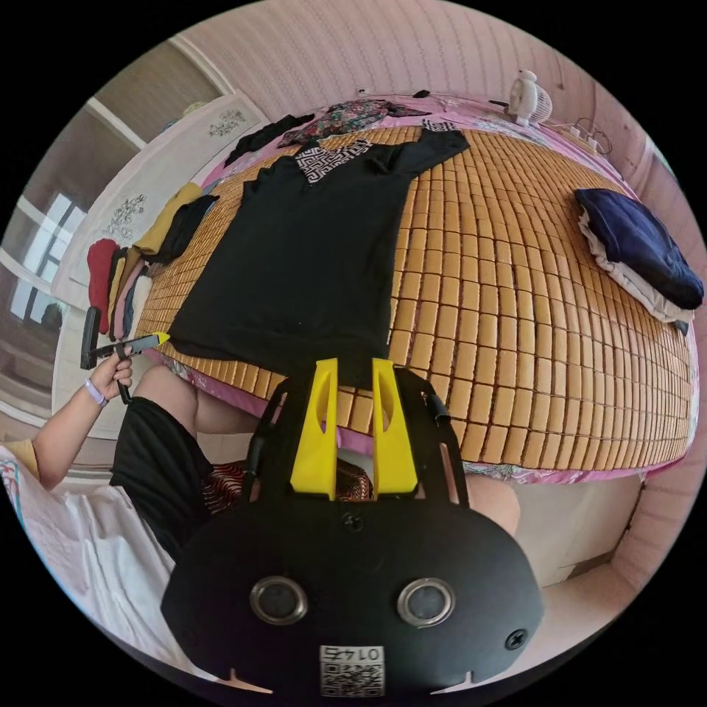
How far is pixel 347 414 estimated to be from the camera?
209 mm

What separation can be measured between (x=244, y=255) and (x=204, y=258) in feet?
0.667

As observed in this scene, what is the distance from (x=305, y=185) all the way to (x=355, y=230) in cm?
22.6

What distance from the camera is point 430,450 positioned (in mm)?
67

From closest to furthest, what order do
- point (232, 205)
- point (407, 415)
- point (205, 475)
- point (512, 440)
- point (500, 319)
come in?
1. point (407, 415)
2. point (512, 440)
3. point (500, 319)
4. point (205, 475)
5. point (232, 205)

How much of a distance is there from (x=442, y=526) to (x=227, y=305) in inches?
14.26

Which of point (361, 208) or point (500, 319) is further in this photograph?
point (361, 208)

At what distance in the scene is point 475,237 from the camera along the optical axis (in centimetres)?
21.1

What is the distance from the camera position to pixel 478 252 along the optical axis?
0.209 m

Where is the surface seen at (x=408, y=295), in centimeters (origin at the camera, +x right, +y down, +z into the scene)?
(6.0, -7.2, 21.8)

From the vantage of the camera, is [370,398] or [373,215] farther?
[373,215]

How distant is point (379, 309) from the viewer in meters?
0.218

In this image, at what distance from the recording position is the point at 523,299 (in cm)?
17.9

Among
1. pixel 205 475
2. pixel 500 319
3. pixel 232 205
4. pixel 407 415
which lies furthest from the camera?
pixel 232 205

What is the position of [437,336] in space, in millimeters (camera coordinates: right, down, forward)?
(84, -24, 200)

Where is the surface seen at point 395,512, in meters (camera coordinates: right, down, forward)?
(0.011, 0.040, 0.045)

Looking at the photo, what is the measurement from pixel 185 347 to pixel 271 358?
22.6 cm

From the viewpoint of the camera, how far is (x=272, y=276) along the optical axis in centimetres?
27.7

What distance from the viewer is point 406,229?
24.1 centimetres

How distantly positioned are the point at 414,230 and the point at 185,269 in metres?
0.588

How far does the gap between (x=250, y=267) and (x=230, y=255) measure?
0.298 feet

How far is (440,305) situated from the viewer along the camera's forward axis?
0.206 metres

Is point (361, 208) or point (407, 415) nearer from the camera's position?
point (407, 415)
